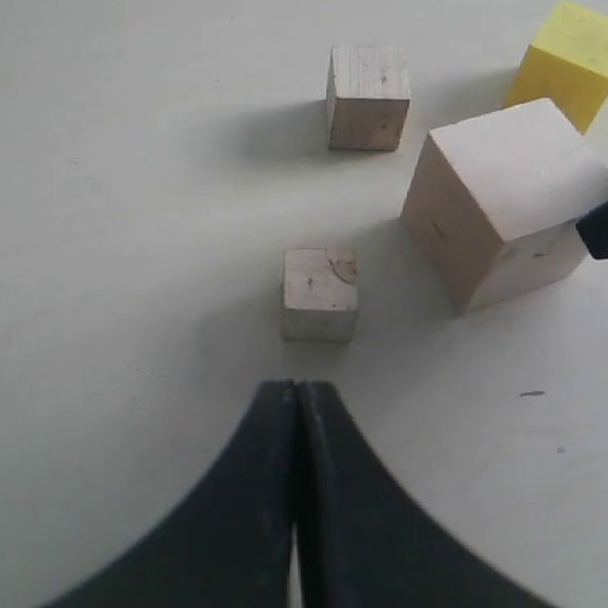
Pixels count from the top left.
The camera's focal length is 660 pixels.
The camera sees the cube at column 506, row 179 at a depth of 348 mm.
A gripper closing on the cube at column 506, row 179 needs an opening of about 106 mm.
